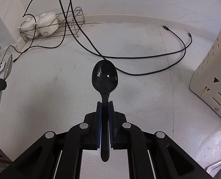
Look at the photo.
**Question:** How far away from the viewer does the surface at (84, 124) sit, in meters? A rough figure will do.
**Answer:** 0.08 meters

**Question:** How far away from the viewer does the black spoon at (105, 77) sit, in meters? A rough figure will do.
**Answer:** 0.13 meters

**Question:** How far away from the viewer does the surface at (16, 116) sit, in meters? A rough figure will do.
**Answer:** 0.22 meters

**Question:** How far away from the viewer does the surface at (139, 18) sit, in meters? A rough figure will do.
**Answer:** 0.34 meters

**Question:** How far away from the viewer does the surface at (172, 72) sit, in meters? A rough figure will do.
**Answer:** 0.25 meters

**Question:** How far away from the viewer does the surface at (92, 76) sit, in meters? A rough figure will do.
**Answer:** 0.13 meters

